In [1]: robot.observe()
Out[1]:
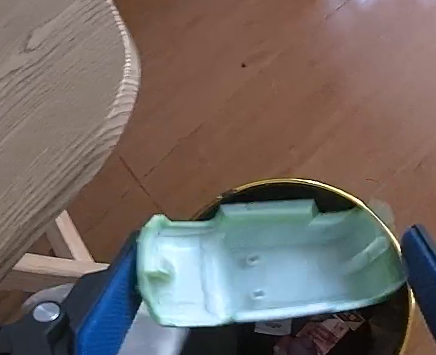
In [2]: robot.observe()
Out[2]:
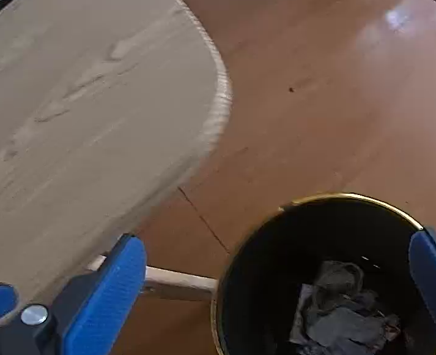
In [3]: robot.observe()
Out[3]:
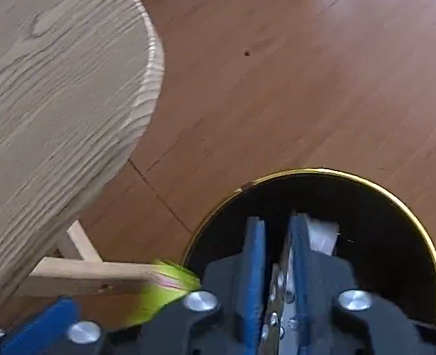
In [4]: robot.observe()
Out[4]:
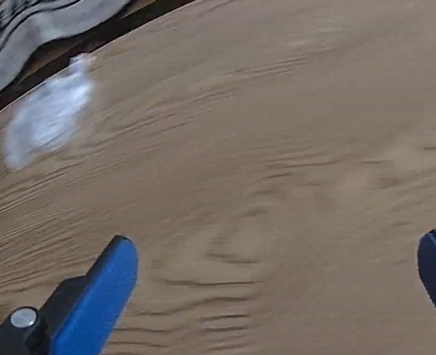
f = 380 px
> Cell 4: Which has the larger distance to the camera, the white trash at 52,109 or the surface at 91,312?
white trash at 52,109
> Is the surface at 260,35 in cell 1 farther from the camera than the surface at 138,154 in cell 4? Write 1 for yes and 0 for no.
1
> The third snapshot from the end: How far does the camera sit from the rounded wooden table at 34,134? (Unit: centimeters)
32.2
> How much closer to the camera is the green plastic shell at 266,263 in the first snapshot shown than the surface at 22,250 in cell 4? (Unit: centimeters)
23.9
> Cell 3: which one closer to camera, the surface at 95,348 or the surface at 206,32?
surface at 95,348
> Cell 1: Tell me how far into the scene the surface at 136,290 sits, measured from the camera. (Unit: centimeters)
10.5
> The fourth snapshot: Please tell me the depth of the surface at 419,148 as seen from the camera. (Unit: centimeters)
24.0
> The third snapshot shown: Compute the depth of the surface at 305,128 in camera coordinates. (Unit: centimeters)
66.2
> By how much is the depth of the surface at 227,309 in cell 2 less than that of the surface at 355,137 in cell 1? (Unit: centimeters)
24.4
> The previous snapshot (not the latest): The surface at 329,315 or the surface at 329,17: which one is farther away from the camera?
surface at 329,17
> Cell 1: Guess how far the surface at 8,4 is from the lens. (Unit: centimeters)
34.6
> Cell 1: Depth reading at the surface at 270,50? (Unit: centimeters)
78.0
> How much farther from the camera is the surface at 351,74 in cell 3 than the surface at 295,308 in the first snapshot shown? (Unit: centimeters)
57.6
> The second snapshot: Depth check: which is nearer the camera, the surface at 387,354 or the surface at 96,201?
surface at 96,201
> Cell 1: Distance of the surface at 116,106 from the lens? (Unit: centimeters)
22.9
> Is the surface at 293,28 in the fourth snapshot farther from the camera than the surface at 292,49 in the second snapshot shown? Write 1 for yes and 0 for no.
0
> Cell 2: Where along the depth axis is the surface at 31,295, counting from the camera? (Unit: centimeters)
24.1
